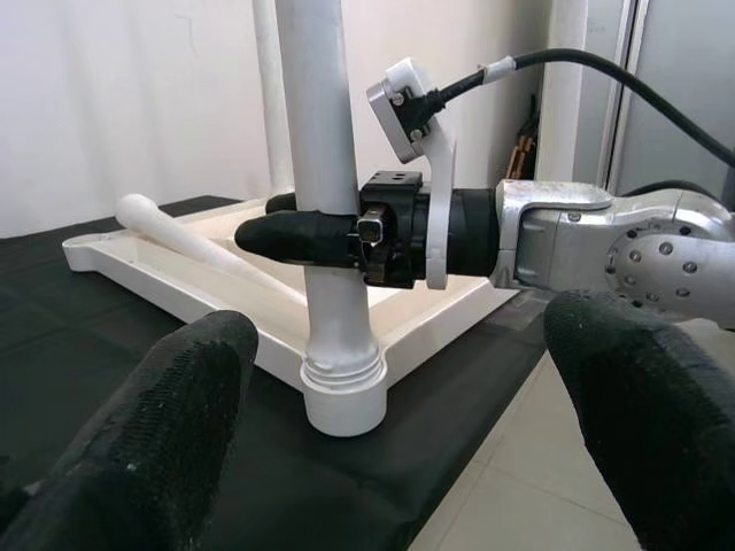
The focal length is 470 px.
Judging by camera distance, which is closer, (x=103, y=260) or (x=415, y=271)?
(x=415, y=271)

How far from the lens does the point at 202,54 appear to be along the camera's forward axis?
0.860m

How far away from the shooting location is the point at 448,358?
37.1 cm

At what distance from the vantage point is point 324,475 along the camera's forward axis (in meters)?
0.262

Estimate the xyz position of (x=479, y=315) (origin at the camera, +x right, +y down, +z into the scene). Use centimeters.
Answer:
(9.3, 3.5, 40.1)

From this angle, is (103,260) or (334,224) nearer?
(334,224)

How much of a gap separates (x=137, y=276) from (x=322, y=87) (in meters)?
0.335

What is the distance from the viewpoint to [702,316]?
0.661 ft

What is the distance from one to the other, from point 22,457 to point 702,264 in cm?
36.9

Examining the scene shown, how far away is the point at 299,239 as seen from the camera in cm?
23.3

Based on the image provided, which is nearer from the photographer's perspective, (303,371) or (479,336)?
(303,371)

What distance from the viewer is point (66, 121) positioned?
2.385 ft

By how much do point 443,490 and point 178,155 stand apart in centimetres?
80.6

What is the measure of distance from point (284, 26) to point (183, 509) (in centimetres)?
20.9

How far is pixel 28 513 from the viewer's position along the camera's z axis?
5.3 centimetres

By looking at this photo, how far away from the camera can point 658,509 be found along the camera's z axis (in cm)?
6.6

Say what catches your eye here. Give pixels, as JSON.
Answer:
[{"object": "loose white leg", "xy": [195, 235]}]

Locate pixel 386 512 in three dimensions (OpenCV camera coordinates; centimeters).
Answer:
(0.8, 12.2, 23.8)
